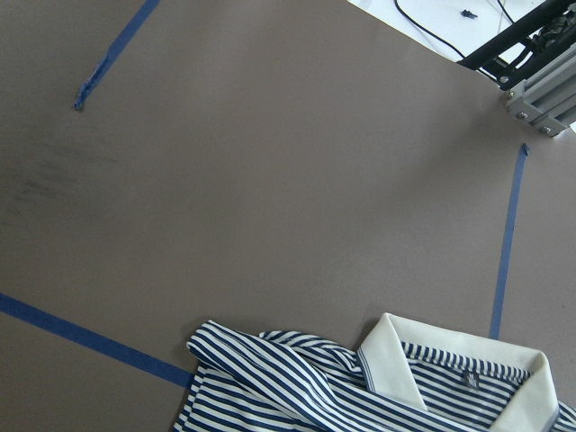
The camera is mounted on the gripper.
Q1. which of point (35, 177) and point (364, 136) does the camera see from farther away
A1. Point (364, 136).

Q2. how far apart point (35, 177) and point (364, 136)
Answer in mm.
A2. 276 mm.

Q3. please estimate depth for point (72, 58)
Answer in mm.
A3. 334 mm.

